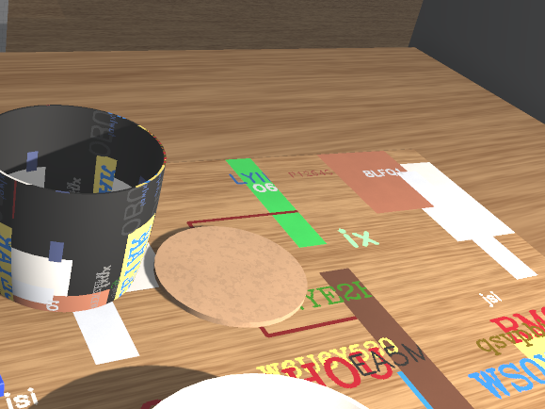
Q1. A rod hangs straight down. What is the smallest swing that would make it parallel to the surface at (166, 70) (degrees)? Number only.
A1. 90

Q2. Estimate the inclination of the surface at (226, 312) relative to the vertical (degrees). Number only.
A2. 90

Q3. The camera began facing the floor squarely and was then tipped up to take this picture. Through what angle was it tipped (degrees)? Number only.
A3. 60

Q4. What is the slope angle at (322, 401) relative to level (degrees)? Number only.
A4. 55

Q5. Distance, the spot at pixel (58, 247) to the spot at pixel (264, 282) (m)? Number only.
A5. 0.142

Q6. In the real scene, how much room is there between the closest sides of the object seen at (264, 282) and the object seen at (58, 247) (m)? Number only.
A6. 0.010

